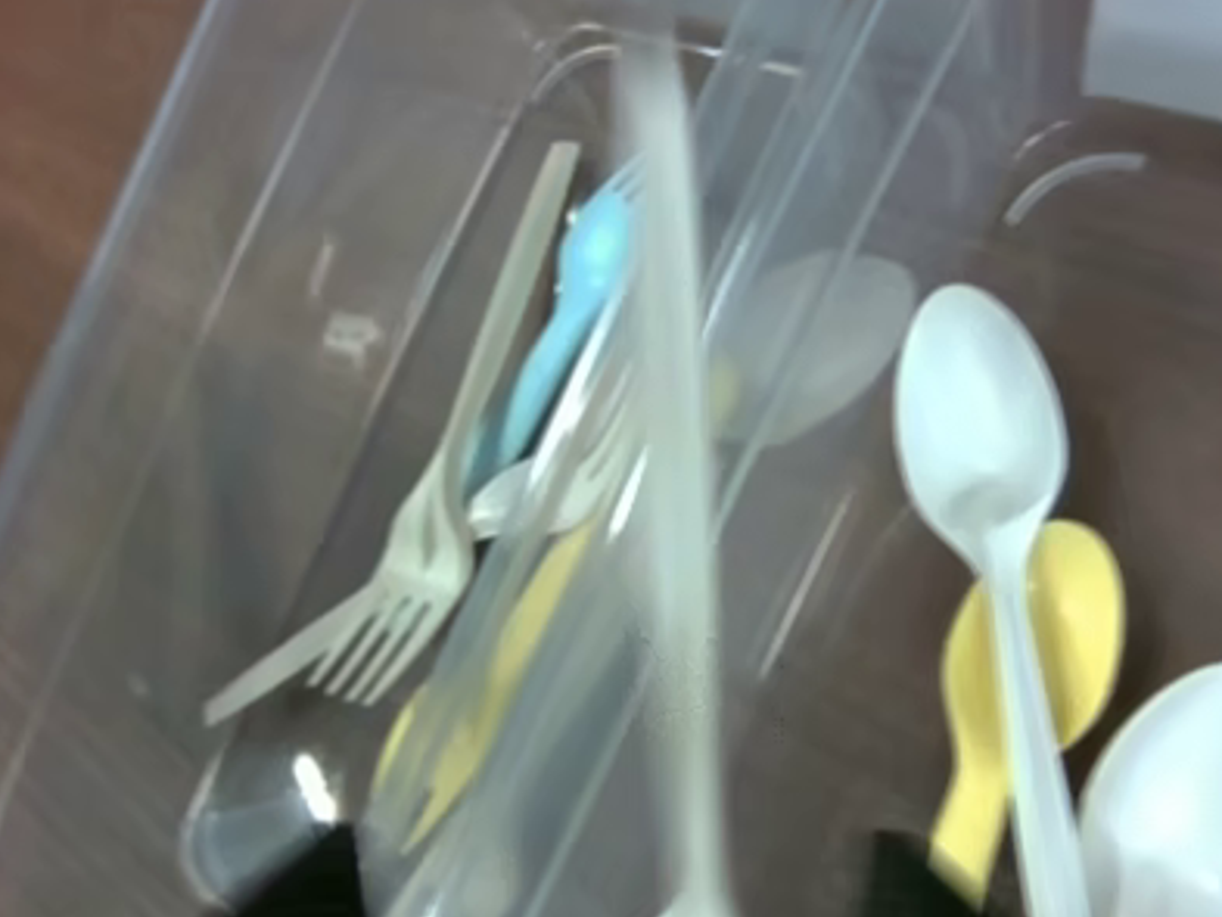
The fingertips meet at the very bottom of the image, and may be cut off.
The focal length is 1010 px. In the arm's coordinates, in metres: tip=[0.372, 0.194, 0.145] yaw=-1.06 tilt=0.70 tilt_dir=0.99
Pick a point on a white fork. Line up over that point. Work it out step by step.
White fork: at (362, 641)
Where the gripper would land: (855, 762)
Offset right in the picture ≈ -0.134 m
Offset up in the picture ≈ 0.029 m
Picture right, in the arm's axes = (cos(yaw), sin(yaw)) = (cos(-1.06), sin(-1.06)) = (0.489, -0.872)
Picture up, in the arm's axes = (-sin(yaw), cos(yaw)) = (0.872, 0.489)
Move = offset right × picture right + offset up × picture up = -0.134 × (0.489, -0.872) + 0.029 × (0.872, 0.489) = (-0.040, 0.131) m
Target = tip + move = (0.372, 0.194) + (-0.040, 0.131) = (0.332, 0.325) m
Distance to move = √((-0.040)² + 0.131²) = 0.137 m
Lined up before moving (within 0.02 m)? 0.137 ≥ 0.02, so no
